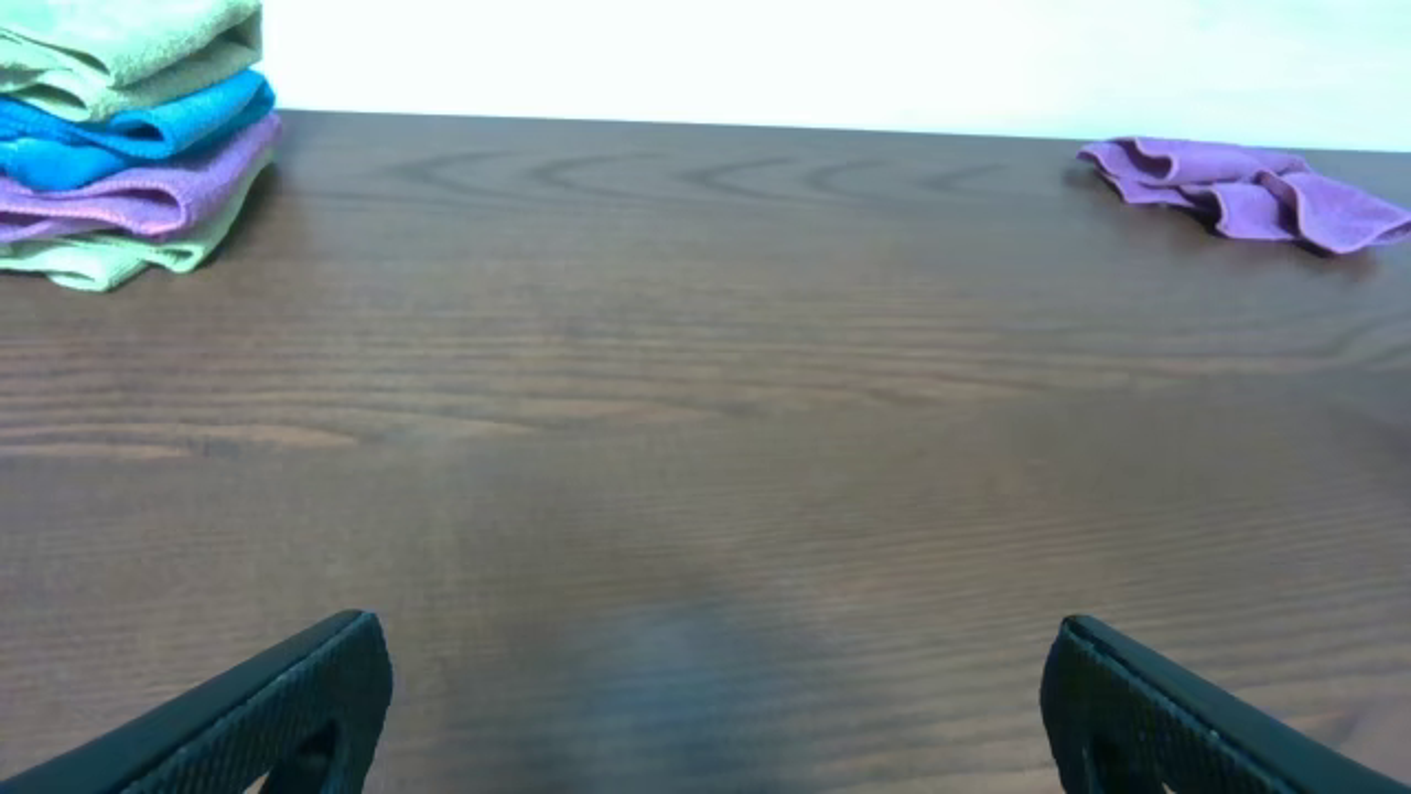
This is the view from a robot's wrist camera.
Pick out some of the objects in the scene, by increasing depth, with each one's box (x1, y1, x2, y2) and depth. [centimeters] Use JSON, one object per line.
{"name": "blue cloth", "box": [0, 71, 276, 190], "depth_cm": 31.3}
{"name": "purple cloth", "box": [0, 112, 282, 243], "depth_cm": 34.2}
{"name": "green cloth", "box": [0, 154, 271, 291], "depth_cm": 34.3}
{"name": "purple cloth", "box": [1078, 137, 1411, 254], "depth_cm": 57.5}

